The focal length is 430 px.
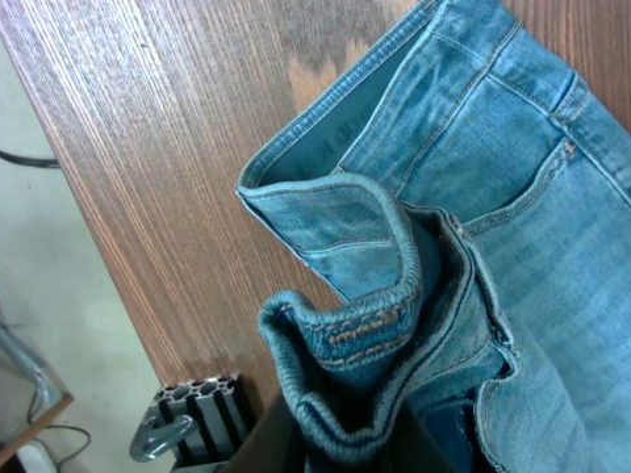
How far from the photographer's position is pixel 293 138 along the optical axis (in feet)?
0.795

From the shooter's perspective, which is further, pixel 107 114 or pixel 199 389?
pixel 199 389

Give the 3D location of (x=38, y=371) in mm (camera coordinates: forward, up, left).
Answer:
(1338, -407, 832)

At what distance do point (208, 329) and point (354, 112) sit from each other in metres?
0.172

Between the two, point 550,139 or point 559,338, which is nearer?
point 550,139

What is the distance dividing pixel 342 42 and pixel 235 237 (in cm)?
12.8

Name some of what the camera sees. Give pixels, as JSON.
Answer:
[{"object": "waistband", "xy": [358, 327]}]

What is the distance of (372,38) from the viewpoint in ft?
0.728

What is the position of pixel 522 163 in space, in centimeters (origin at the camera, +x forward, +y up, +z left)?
(23.3, 4.1, -11.7)

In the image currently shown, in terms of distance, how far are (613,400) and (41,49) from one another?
0.409m

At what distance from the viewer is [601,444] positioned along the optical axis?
0.939 feet

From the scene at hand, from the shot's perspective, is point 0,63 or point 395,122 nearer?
point 395,122

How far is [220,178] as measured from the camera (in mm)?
255

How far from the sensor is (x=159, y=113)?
0.245 m

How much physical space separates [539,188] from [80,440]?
165.4 cm

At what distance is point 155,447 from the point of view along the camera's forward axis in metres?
0.291

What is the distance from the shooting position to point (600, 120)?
0.221m

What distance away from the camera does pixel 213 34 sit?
0.228 m
